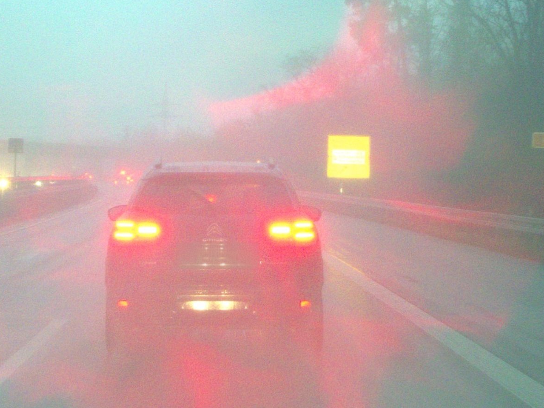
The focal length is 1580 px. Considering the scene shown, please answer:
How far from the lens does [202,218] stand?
38.7 ft

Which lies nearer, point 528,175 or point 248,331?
point 248,331

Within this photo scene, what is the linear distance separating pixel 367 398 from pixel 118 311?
1.98 meters

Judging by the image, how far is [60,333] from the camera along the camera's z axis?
11822 millimetres

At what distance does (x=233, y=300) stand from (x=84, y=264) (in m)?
1.16

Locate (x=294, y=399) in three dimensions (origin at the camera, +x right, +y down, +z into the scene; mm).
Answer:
(167, 1437, 11711)

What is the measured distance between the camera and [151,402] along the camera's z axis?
11.7 metres

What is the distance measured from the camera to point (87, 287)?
38.8 feet

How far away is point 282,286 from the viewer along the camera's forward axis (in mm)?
11802

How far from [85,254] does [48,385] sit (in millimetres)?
996

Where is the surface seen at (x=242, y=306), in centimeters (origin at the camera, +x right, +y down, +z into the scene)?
(-22, 76, 1182)

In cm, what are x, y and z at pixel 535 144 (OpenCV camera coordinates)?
(573, -129, 3457)

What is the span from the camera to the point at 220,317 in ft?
38.7

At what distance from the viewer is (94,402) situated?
11835 mm

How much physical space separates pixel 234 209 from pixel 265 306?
29.8 inches

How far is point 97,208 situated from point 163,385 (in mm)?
1398

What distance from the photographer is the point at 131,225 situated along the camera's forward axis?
1186 centimetres

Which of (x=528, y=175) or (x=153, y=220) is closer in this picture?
(x=153, y=220)

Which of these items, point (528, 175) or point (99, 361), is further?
point (528, 175)

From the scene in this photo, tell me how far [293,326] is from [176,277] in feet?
3.14

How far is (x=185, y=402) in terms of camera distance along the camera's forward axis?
1182 cm
